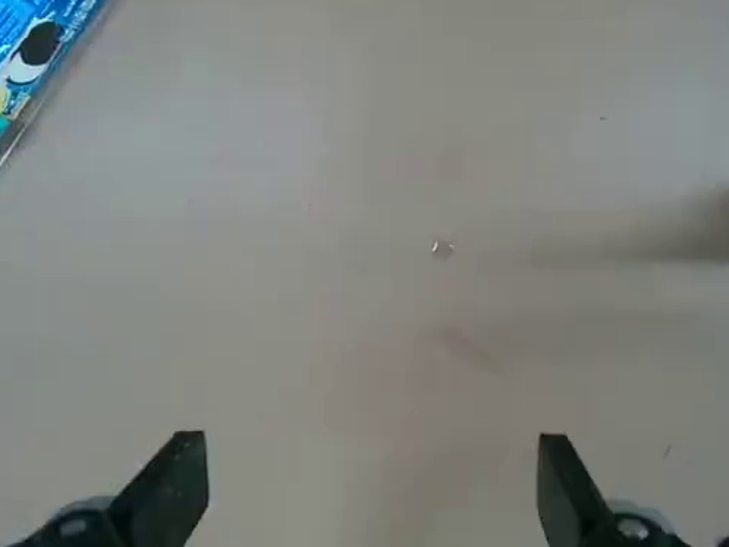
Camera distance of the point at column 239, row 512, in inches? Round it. around 27 in
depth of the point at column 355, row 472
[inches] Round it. around 26 in
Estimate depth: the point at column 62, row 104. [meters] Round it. around 0.62 m
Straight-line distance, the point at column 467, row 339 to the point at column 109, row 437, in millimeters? around 421 mm
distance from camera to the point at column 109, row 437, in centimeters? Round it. around 67 cm
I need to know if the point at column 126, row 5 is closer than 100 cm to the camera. yes
